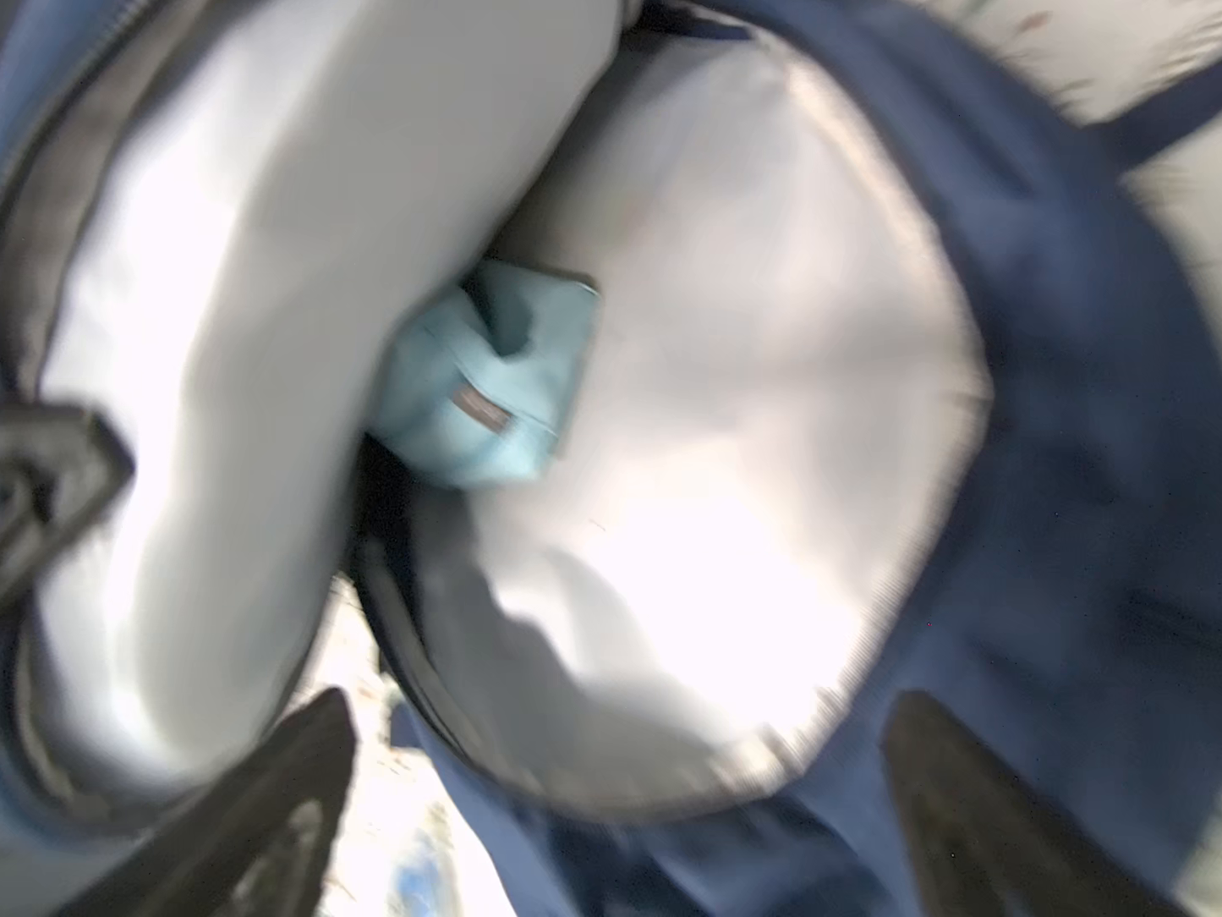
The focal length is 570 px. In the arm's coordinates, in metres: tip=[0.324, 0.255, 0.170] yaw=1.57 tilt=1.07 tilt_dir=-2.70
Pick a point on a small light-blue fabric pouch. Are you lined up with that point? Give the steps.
Small light-blue fabric pouch: at (492, 393)
Going straight down, the gripper lands at: (816, 706)
Gap right in the picture ≈ -0.085 m
Gap up in the picture ≈ 0.096 m
Picture right, in the arm's axes = (cos(yaw), sin(yaw)) = (cos(1.57), sin(1.57)) = (0.001, 1.000)
Picture up, in the arm's axes = (-sin(yaw), cos(yaw)) = (-1.000, 0.001)
Move = gap right · picture right + gap up · picture up = -0.085 · (0.001, 1.000) + 0.096 · (-1.000, 0.001) = (-0.096, -0.085) m
Goal = tip + move = (0.324, 0.255) + (-0.096, -0.085) = (0.228, 0.170) m
Length of the move = √((-0.096)² + (-0.085)²) = 0.128 m
Lined up (within 0.02 m)? 0.128 ≥ 0.02, so no
